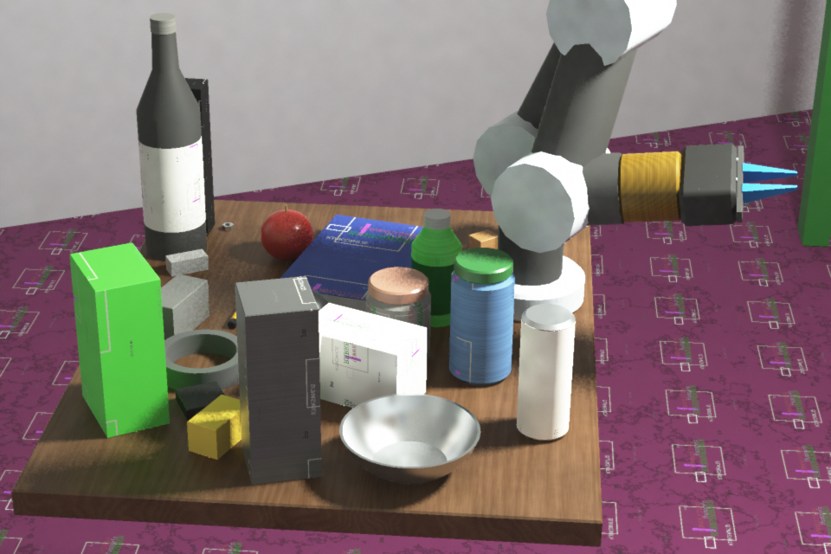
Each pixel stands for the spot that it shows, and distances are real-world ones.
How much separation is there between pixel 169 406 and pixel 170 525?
56.27 inches

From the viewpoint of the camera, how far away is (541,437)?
1650 millimetres

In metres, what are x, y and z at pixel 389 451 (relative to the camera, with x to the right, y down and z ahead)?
(-0.026, 0.174, 1.630)

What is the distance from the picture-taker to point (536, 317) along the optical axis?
1611mm

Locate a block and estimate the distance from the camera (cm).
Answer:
(183,304), 182.7 cm

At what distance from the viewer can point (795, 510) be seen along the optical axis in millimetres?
3154

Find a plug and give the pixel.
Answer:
[196,397]

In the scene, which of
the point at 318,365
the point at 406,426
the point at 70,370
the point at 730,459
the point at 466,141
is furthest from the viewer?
the point at 466,141

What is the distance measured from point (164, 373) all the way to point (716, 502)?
1771mm

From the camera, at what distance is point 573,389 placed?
5.746ft

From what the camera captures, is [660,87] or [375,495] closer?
[375,495]

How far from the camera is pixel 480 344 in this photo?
172.6 centimetres

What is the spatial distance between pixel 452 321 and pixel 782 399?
6.398 ft

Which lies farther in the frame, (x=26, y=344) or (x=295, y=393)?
(x=26, y=344)

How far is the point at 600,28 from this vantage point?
5.549 ft

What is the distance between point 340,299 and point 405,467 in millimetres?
390

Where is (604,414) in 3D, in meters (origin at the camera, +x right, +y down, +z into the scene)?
(0.400, 0.290, 3.464)

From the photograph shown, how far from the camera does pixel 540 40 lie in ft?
15.231

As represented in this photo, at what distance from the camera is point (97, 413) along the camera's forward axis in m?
1.674
